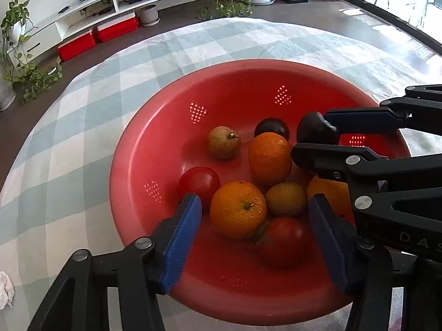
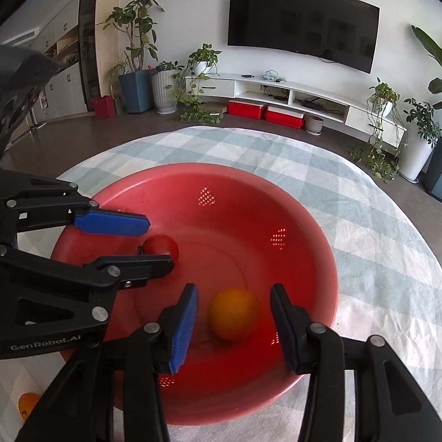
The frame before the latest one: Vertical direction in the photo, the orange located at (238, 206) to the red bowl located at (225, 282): down.
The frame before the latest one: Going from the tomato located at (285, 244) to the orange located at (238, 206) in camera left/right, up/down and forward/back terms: 2.7 cm to the left, 2.0 cm up and 1.3 cm forward.
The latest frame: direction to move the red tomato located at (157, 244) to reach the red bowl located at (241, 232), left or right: right
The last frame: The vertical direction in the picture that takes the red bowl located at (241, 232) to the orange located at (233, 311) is down.
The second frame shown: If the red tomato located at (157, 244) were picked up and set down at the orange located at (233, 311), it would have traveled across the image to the right.
